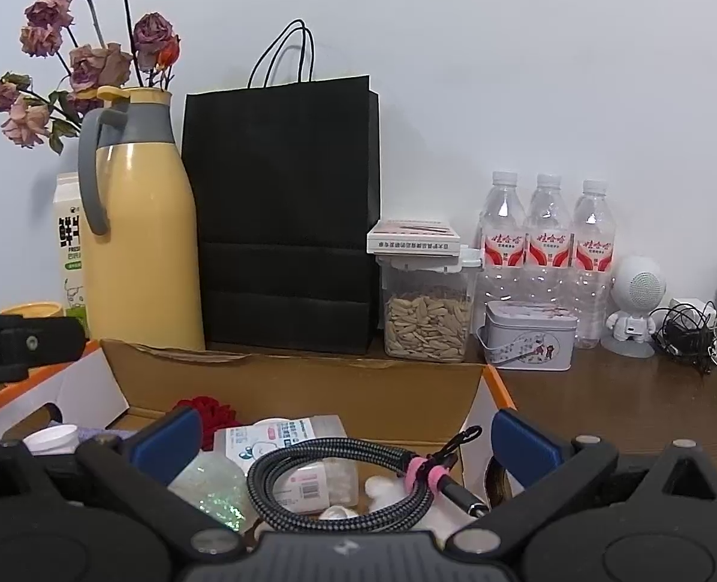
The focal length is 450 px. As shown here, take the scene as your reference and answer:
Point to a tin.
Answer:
[527, 343]

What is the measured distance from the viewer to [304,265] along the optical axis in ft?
1.715

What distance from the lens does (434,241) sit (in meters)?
0.457

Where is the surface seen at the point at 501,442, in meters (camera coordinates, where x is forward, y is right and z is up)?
(0.121, 0.042, -0.044)

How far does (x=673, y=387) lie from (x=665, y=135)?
36.2 centimetres

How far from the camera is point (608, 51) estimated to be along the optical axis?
50.1 centimetres

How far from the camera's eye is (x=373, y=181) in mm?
504

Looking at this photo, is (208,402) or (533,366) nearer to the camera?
(208,402)

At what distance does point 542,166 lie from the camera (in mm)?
559

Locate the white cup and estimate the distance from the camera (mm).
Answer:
[54,439], 221 mm

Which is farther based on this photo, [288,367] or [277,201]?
[277,201]

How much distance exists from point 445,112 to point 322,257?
264 millimetres

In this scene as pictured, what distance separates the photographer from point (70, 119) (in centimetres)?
52.4

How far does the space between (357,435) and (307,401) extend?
4.7cm

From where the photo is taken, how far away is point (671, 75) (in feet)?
1.597

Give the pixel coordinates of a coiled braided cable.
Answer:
(342, 478)

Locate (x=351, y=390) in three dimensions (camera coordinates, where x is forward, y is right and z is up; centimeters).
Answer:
(32.7, -0.5, -7.4)

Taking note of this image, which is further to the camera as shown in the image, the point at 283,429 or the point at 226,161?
the point at 226,161

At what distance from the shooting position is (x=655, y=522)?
5.1cm

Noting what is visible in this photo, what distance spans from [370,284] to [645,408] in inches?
13.28
